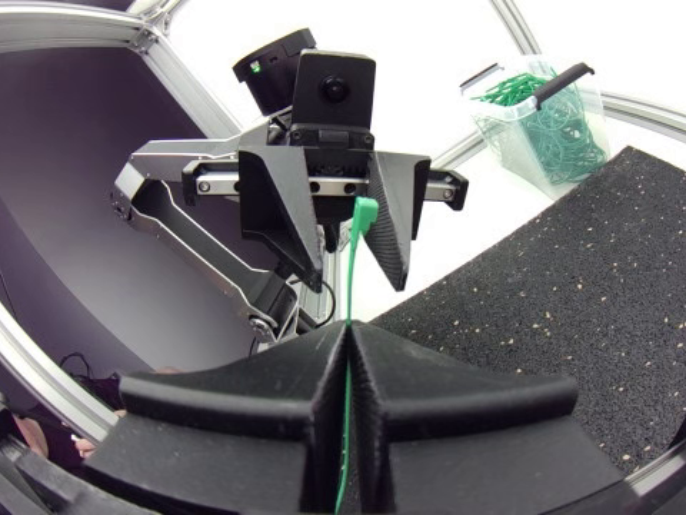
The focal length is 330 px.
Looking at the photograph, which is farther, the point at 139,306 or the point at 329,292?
the point at 139,306

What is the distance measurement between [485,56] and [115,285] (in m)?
1.640

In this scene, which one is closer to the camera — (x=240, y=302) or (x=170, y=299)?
(x=240, y=302)

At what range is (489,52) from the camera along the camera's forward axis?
61.9 cm

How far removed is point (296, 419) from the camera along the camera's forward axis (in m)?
0.038

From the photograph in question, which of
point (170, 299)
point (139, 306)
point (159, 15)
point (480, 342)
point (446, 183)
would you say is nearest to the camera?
point (446, 183)

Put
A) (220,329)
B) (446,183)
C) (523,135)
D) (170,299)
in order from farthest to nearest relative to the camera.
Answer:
(220,329), (170,299), (523,135), (446,183)

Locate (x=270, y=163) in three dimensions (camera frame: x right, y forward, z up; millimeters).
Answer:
(-32, 137, 41)

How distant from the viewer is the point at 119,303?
120.4 centimetres

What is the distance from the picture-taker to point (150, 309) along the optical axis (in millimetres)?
1349

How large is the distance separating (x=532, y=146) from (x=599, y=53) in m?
0.341

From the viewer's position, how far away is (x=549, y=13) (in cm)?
43.4

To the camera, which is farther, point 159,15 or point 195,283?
point 195,283

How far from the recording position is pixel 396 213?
0.131 metres

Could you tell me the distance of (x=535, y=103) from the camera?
0.316 metres

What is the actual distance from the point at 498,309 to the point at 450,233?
0.728ft

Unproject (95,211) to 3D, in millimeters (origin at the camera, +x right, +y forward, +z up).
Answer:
(-1241, 1266, 213)

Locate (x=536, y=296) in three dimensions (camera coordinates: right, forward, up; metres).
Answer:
(0.223, 0.328, -0.048)

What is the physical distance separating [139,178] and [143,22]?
49.6 cm

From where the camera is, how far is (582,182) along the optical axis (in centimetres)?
38.5

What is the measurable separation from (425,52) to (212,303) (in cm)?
165.6

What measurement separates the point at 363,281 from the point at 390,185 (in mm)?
497

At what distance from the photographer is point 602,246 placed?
0.297 metres
